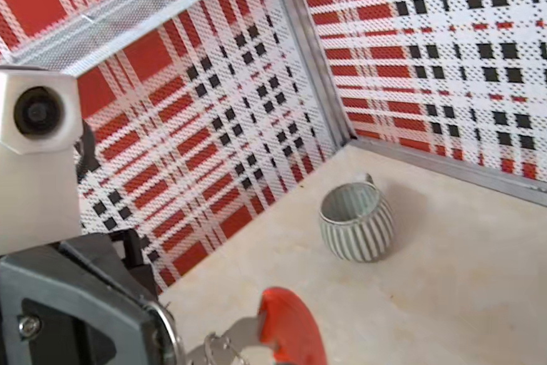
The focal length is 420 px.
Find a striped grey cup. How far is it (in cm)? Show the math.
Position in the image: (357, 243)
Opposite edges: (340, 185), (371, 261)
Apparent size = sqrt((371 - 340)^2 + (261 - 185)^2) = 82 px
Real size: about 11.2 cm
Distance from the camera = focal length * real size / apparent size = 420 * 11.2 / 82 = 57.4 cm
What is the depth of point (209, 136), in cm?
80.2
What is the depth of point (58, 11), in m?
0.641
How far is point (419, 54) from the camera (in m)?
0.646
